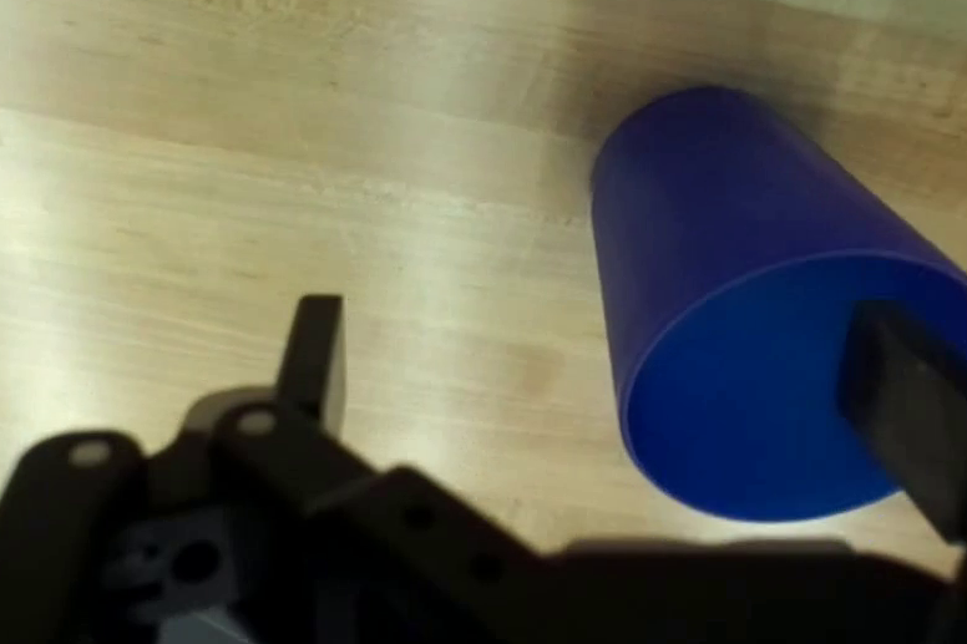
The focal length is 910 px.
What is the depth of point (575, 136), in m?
0.27
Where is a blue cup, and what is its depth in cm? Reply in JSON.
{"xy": [707, 193], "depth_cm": 20.8}
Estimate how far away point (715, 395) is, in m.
0.23
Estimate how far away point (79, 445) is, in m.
0.10
